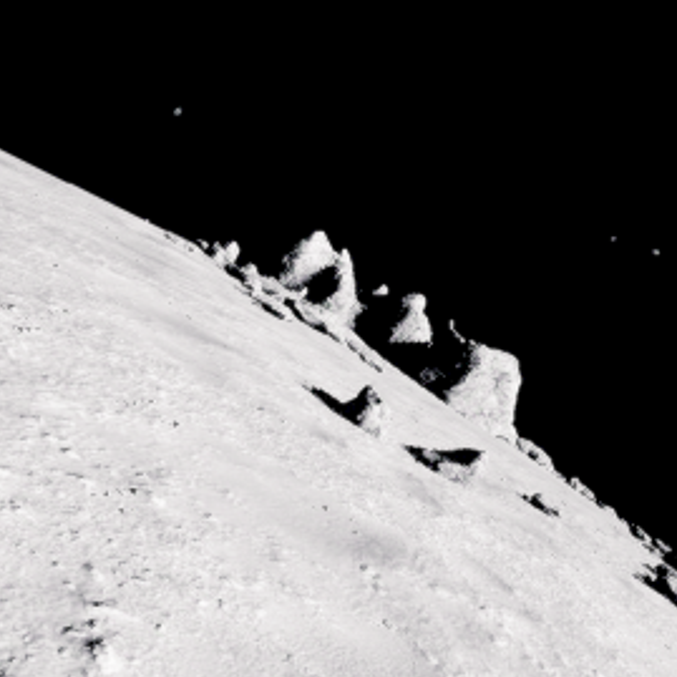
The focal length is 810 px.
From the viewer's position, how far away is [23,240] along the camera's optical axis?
26.6ft

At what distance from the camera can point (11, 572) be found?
98.5 inches

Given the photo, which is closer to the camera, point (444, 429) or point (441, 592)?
point (441, 592)

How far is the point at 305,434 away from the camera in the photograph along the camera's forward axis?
681 centimetres

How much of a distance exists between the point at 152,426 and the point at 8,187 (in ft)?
25.3

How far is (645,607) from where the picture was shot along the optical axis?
8.04m

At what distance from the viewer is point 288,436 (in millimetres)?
6337

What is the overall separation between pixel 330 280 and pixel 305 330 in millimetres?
12311

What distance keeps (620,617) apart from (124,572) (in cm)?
536

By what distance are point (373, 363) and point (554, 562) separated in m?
10.6

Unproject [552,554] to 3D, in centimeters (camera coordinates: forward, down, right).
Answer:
(785, 216, 213)

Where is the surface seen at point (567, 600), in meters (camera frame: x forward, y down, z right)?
(6.36, 2.11, 1.85)

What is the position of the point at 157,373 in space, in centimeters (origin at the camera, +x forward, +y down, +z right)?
(590, 27, -130)

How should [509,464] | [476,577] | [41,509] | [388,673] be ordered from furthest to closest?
[509,464] > [476,577] > [388,673] > [41,509]

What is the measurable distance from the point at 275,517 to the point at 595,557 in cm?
637

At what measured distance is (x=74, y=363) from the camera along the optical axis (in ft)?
16.5

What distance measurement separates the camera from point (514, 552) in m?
7.00

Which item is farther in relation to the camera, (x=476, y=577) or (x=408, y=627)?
(x=476, y=577)

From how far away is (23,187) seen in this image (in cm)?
1186

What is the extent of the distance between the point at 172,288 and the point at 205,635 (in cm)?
835

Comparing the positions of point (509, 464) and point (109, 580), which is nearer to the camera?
point (109, 580)

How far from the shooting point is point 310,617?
3332 mm

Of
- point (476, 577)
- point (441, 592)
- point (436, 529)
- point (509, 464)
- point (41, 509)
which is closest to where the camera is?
point (41, 509)
